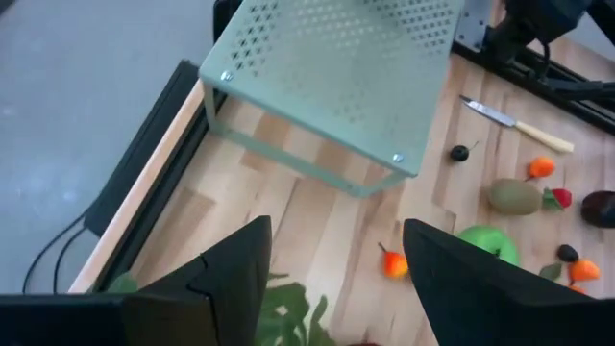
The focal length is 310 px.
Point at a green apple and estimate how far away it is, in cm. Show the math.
Pixel: (485, 236)
Opposite edges: (468, 228), (517, 252)
Span in the image = sqrt((517 - 468)^2 + (252 - 228)^2) = 55 px
True span ≈ 6.2 cm
Distance = focal length * true span / span in the image = 310 * 6.2 / 55 = 34.9 cm
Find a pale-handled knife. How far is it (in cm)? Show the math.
Pixel: (555, 143)
Opposite edges: (464, 103), (572, 150)
Span in the image = sqrt((572 - 464)^2 + (150 - 103)^2) = 118 px
True span ≈ 20.3 cm
Distance = focal length * true span / span in the image = 310 * 20.3 / 118 = 53.3 cm
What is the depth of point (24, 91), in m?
1.154
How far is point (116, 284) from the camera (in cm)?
31.1
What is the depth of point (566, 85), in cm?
52.6
